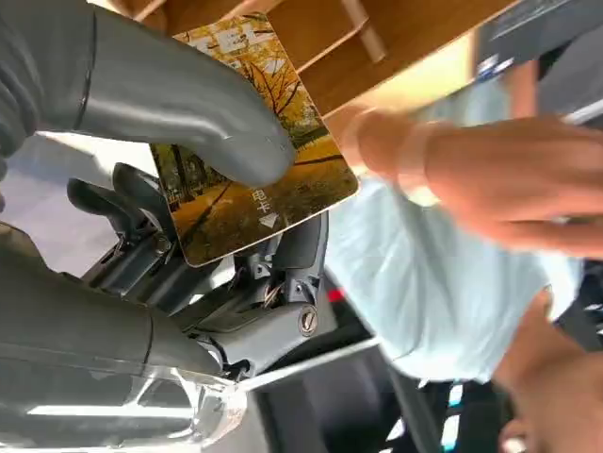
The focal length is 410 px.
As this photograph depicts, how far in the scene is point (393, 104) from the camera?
0.58 metres

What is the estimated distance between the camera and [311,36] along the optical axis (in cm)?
24.4

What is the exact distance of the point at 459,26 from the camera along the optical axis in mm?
239

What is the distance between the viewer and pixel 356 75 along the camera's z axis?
263mm

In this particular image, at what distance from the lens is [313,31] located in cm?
24.4

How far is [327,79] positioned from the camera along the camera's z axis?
10.65 inches

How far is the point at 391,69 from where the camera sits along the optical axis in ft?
0.83

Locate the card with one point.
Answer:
(295, 194)

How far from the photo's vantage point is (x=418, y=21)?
249mm
